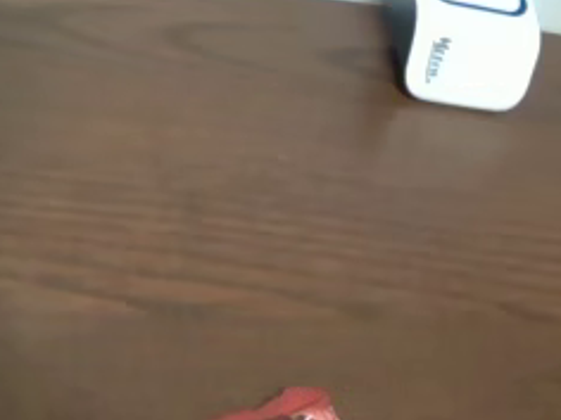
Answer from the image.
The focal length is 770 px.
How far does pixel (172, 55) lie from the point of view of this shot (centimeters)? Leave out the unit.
49.3

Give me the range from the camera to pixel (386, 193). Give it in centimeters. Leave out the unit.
42.1

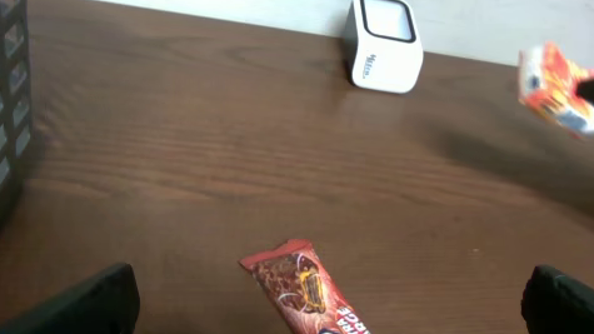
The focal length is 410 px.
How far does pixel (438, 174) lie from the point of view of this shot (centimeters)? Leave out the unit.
40.9

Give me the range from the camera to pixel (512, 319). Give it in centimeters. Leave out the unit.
29.6

